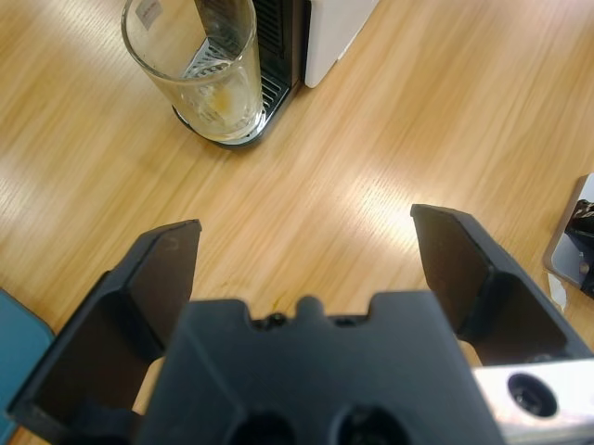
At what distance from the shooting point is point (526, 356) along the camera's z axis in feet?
0.220

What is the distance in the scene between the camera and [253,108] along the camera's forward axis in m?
0.206

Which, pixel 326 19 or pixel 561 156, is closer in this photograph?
pixel 326 19

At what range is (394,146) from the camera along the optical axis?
265 millimetres

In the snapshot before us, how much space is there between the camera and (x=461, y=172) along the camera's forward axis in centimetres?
26.7

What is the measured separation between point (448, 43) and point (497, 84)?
66 mm

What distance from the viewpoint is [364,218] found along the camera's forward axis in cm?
25.7

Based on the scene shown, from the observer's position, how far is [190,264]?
0.108 m

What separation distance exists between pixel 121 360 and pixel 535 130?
378 mm

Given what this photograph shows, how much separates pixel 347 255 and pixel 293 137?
0.121 metres

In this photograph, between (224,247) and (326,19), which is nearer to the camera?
(326,19)

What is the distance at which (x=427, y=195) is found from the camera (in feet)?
0.862

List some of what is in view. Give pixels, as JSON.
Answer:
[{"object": "glass", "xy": [200, 69]}]

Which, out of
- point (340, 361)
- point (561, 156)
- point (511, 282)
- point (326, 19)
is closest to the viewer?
point (340, 361)

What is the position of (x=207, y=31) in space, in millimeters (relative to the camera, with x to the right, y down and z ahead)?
(-77, -169, 221)

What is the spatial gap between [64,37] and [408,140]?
344mm

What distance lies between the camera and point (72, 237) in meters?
0.239

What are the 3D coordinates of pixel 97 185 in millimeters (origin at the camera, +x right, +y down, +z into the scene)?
(-182, -48, 244)
